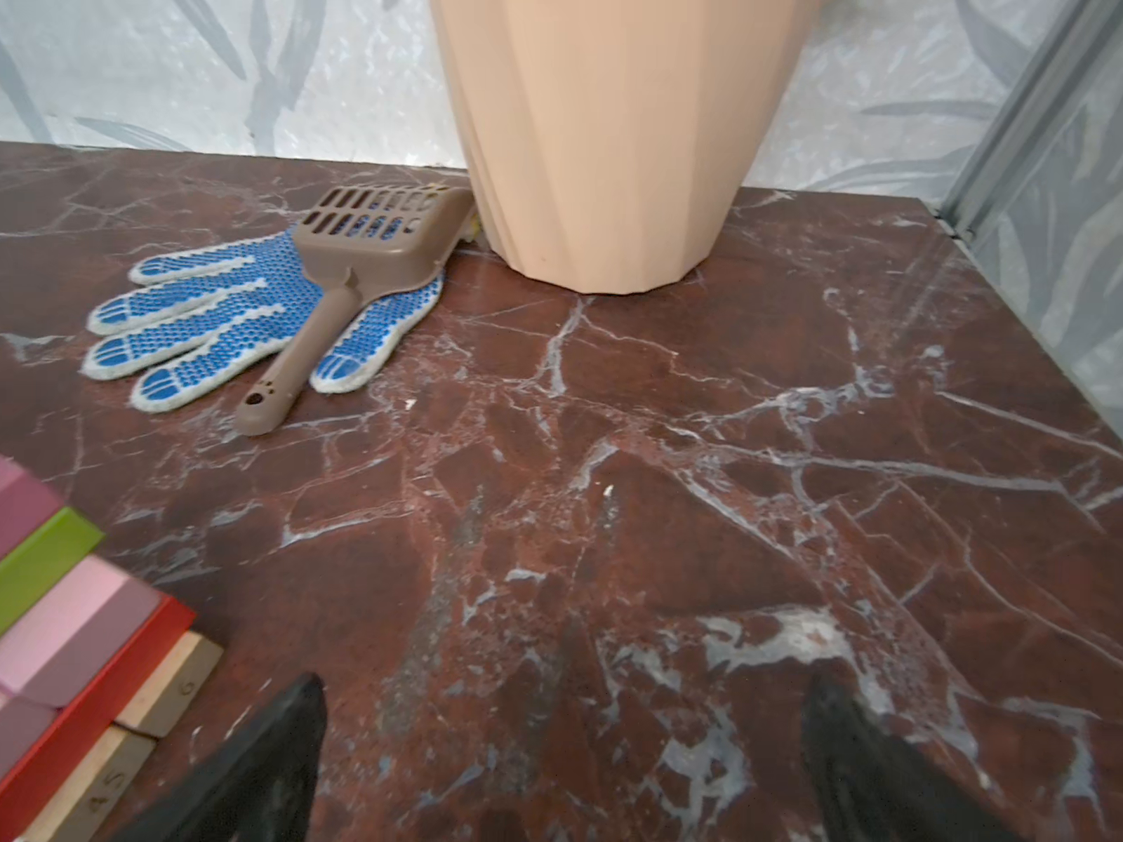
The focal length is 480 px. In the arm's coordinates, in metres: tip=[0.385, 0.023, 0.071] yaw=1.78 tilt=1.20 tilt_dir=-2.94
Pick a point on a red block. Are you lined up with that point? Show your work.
Red block: at (92, 699)
Where the gripper would land if it went straight down: (548, 759)
Error right in the image: about -0.119 m
Error up in the image: about 0.008 m
Image right, in the arm's axes = (cos(yaw), sin(yaw)) = (cos(1.78), sin(1.78)) = (-0.208, 0.978)
Image up, in the arm's axes = (-sin(yaw), cos(yaw)) = (-0.978, -0.208)
Move = error right * image right + error up * image up = -0.119 * (-0.208, 0.978) + 0.008 * (-0.978, -0.208) = (0.017, -0.118) m
Target = tip + move = (0.385, 0.023) + (0.017, -0.118) = (0.402, -0.095) m
Length of the move = sqrt(0.017^2 + (-0.118)^2) = 0.119 m
Lined up (within 0.02 m)? 0.119 >= 0.02, so no
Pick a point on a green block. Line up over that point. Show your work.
Green block: at (21, 572)
Where the gripper would land if it went straight down: (548, 759)
Error right in the image: about -0.128 m
Error up in the image: about 0.027 m
Image right, in the arm's axes = (cos(yaw), sin(yaw)) = (cos(1.78), sin(1.78)) = (-0.208, 0.978)
Image up, in the arm's axes = (-sin(yaw), cos(yaw)) = (-0.978, -0.208)
Move = error right * image right + error up * image up = -0.128 * (-0.208, 0.978) + 0.027 * (-0.978, -0.208) = (0.000, -0.131) m
Target = tip + move = (0.385, 0.023) + (0.000, -0.131) = (0.385, -0.108) m
Length of the move = sqrt(0.000^2 + (-0.131)^2) = 0.131 m
Already lined up (within 0.02 m)? 0.131 >= 0.02, so no
